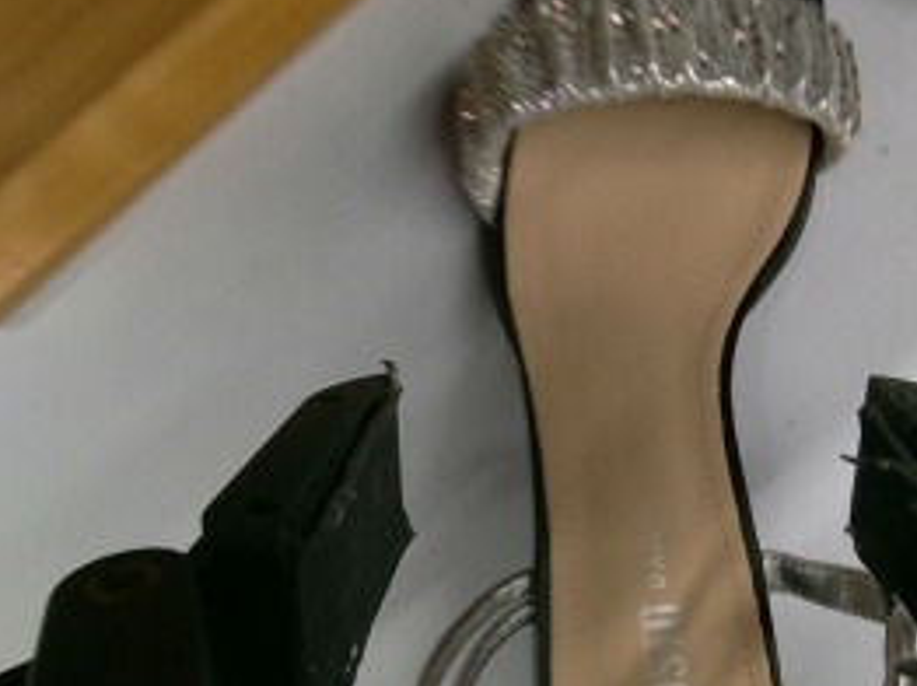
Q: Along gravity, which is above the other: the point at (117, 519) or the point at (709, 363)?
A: the point at (709, 363)
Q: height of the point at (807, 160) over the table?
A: 20 millimeters
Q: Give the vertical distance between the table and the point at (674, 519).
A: 44 millimeters
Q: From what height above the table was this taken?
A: 207 millimeters
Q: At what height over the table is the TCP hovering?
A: 94 millimeters
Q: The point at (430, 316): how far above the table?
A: 0 millimeters
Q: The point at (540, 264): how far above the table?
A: 20 millimeters
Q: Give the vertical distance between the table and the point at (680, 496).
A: 42 millimeters
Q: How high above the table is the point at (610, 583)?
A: 47 millimeters
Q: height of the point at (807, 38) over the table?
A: 41 millimeters
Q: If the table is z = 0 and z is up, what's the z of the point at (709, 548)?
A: 47 millimeters
